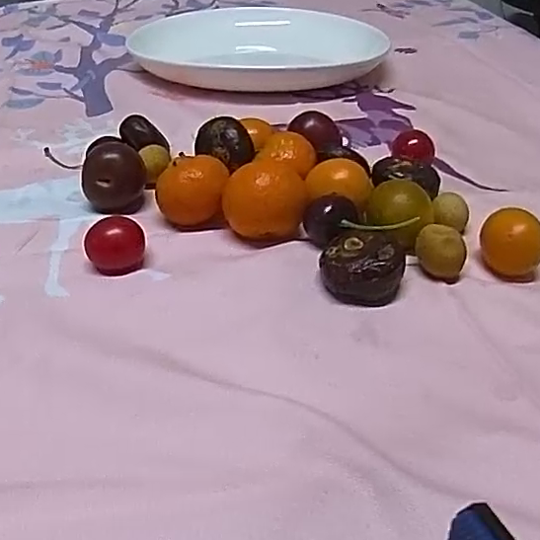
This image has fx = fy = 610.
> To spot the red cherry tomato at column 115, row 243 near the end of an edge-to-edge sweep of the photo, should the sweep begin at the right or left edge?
right
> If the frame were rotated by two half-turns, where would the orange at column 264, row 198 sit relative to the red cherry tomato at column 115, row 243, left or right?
right
